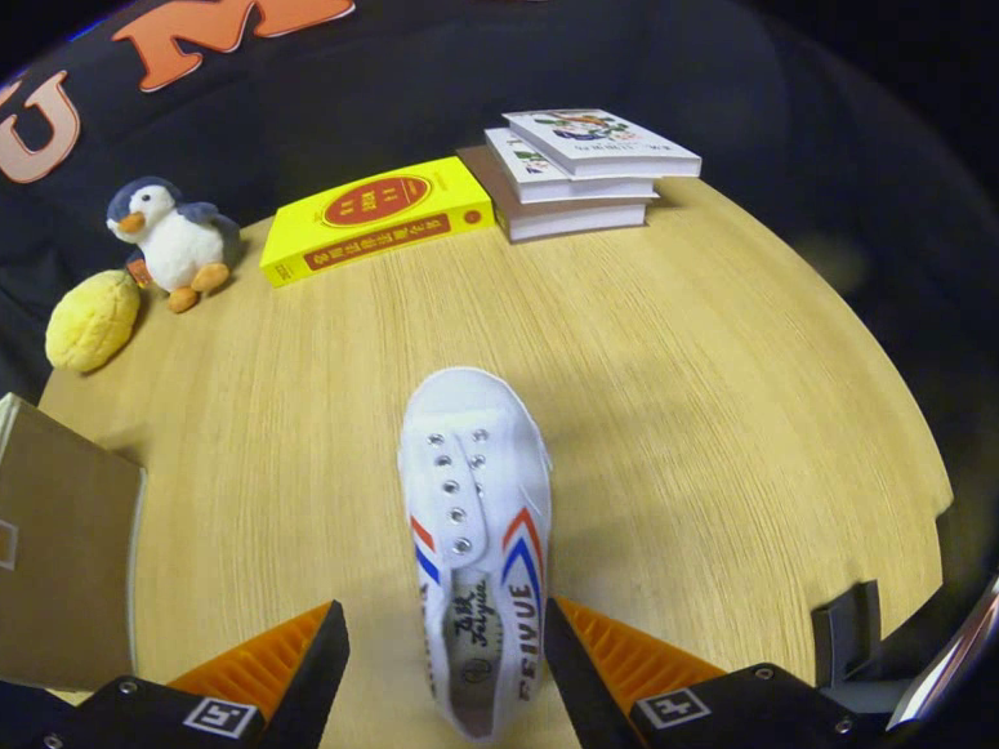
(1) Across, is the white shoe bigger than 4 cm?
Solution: Yes
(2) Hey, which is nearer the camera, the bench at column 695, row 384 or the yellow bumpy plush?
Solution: The bench
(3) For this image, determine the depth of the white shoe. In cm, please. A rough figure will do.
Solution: ~20 cm
